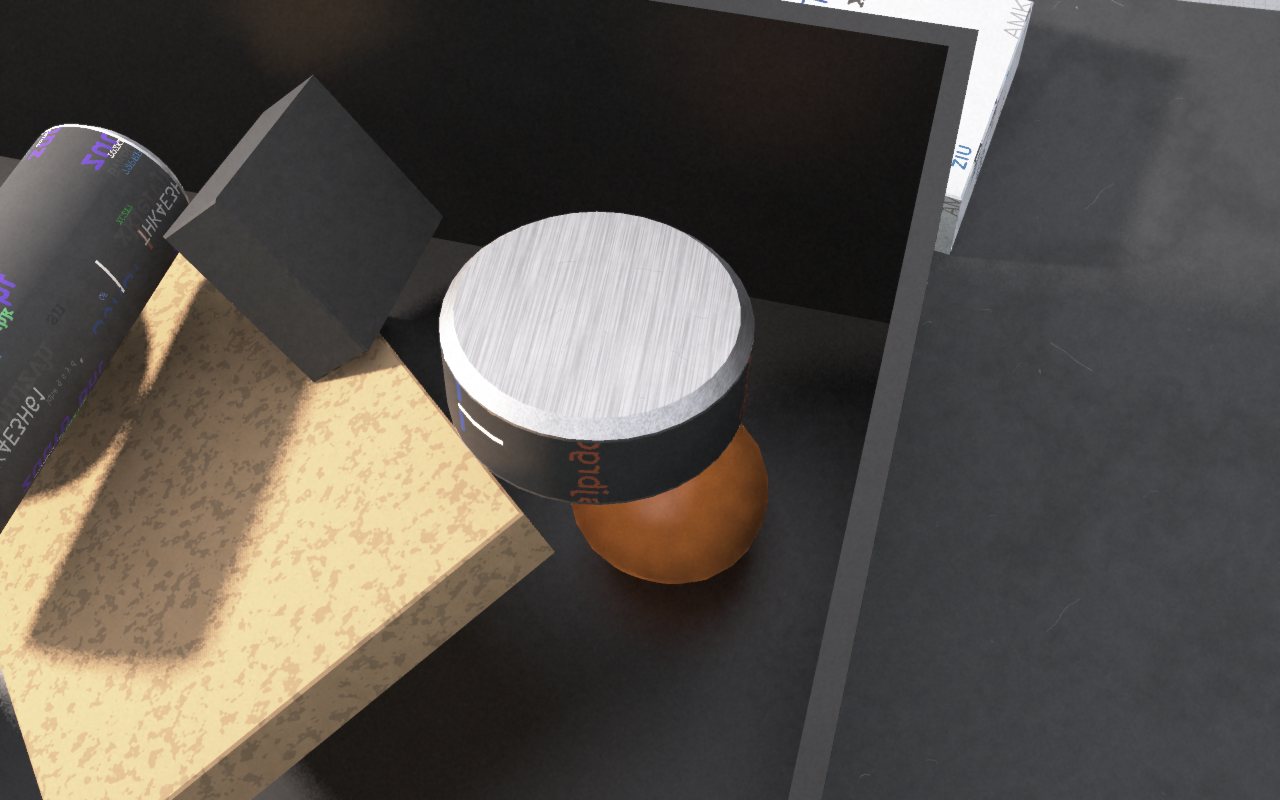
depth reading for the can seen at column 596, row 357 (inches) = 14.6
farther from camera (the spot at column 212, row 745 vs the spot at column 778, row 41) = spot at column 778, row 41
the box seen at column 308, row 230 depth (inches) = 16.5
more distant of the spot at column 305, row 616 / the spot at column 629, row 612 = spot at column 629, row 612
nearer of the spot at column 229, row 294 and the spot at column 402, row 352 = spot at column 229, row 294
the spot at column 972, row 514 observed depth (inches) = 20.5
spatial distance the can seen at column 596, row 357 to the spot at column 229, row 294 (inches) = 4.7
